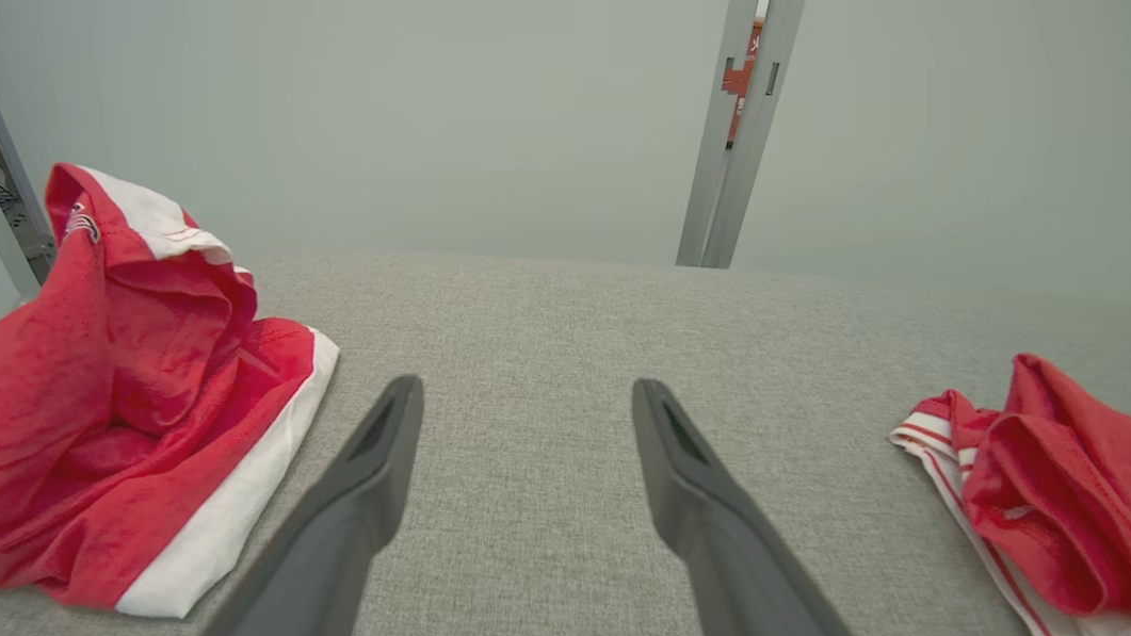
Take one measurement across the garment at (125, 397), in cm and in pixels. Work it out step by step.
Actual size ≈ 15.0 cm
Endpoints: (17, 586), (217, 239)
Apparent size = √((217 - 17)² + (586 - 239)²) = 401 px
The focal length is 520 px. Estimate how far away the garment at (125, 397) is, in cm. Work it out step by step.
Distance = focal length × actual size / apparent size = 520 × 15.0 / 401 = 19.5 cm
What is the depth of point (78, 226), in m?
0.18
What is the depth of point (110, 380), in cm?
18.5
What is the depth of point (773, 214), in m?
0.69
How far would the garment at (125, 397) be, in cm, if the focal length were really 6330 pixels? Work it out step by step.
Distance = focal length × actual size / apparent size = 6330 × 15.0 / 401 = 236.8 cm
